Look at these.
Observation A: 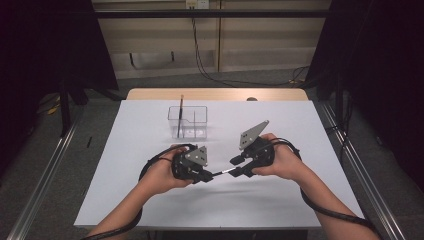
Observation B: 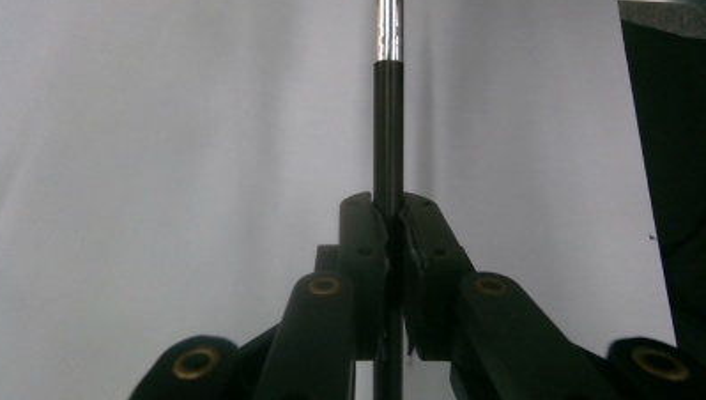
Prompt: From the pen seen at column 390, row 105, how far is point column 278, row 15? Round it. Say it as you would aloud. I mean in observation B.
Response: fifteen centimetres

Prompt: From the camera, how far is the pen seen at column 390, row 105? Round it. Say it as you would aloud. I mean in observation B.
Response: ten centimetres

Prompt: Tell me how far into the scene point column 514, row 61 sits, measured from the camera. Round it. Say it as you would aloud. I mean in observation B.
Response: twenty centimetres

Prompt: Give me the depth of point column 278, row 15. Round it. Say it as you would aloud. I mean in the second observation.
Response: twenty-one centimetres

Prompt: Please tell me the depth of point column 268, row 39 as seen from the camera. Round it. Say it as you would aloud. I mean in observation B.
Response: twenty-one centimetres

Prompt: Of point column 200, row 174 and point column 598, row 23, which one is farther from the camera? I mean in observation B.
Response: point column 598, row 23

